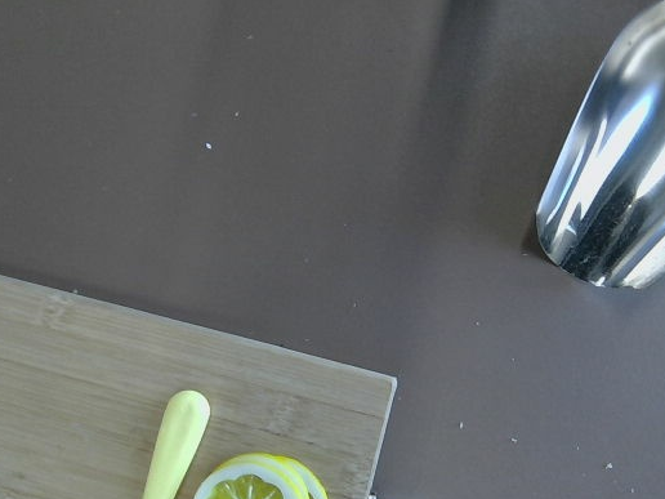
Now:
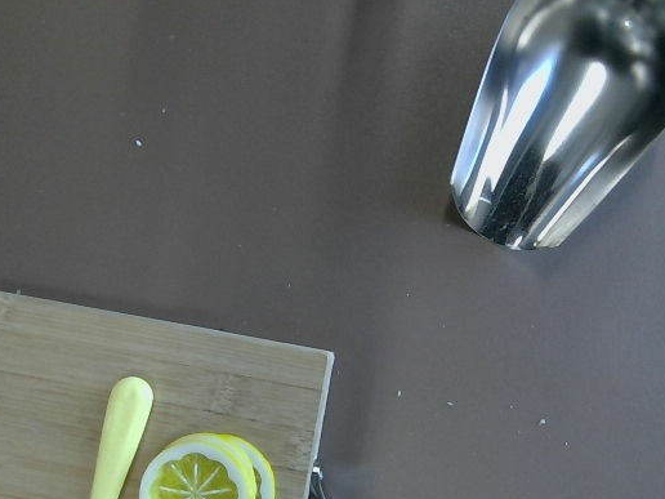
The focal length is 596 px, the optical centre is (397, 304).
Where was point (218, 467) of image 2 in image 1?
[273, 491]
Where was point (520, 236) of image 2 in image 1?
[603, 276]
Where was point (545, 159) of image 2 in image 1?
[639, 196]
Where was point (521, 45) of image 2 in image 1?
[624, 73]
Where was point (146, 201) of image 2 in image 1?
[212, 207]
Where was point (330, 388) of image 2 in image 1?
[390, 414]
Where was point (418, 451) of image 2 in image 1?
[476, 487]
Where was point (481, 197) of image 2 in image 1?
[567, 227]
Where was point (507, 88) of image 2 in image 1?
[606, 116]
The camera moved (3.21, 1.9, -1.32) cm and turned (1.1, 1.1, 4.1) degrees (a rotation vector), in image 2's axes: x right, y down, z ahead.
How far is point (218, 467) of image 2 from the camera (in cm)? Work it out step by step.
In image 1: (273, 491)
Lens distortion: small
Corrected for the turn = (273, 491) rotated by (-1.1, -1.1, -4.1) degrees = (274, 513)
Disparity in x = 274 − 218 = 56 px
Pixels from centre = 274 − 397 = -123 px
Depth = (focal length × move right − pixels from centre × move ahead) ÷ disparity = (596 × 3.21 − (-123) × (-1.32)) ÷ 56 = (1913.16 − 162.36) ÷ 56 = 1750.8 ÷ 56 = 31.3 cm
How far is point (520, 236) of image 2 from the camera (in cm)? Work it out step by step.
In image 1: (603, 276)
Lens distortion: small
Corrected for the turn = (603, 276) rotated by (-1.1, -1.1, -4.1) degrees = (588, 273)
Disparity in x = 588 − 520 = 68 px
Pixels from centre = 588 − 397 = 191 px
Depth = (focal length × move right − pixels from centre × move ahead) ÷ disparity = (596 × 3.21 − 191 × (-1.32)) ÷ 68 = (1913.16 − (-252.12)) ÷ 68 = 2165.28 ÷ 68 = 31.8 cm
